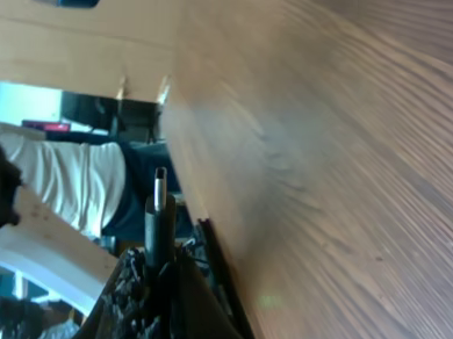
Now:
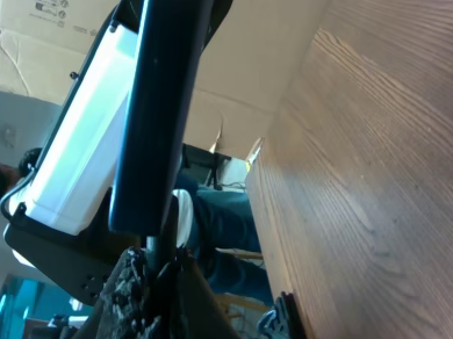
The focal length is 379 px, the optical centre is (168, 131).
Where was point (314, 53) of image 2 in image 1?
out of view
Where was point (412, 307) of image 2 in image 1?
[302, 198]
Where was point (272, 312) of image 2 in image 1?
[192, 241]
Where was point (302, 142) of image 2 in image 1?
[201, 68]
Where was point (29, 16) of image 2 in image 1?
out of view
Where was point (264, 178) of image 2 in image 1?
[175, 114]
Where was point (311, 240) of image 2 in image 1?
[218, 163]
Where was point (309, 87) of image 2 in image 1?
[201, 12]
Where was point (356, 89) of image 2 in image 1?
[238, 1]
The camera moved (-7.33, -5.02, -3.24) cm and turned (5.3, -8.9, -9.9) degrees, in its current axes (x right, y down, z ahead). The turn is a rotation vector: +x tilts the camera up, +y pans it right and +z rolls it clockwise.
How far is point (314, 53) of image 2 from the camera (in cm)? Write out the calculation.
Same point in image 1: out of view, so can't triangulate
Estimated depth ≈ 76.1 cm
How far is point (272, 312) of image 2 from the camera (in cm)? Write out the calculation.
Same point in image 1: (192, 241)
Lens distortion: small
Corrected for the turn = (192, 241) rotated by (-5.3, 8.9, 9.9) degrees = (230, 290)
Shift in x = 230 - 272 = -42 px
Pixels from centre = 230 - 168 = 62 px
Depth = (focal length · move right - pixels from centre · move ahead) / shift = (379 · (-7.33) - 62 · (-3.24)) / (-42) = (-2778.07 - (-200.88)) / (-42) = -2577.19 / (-42) = 61.4 cm
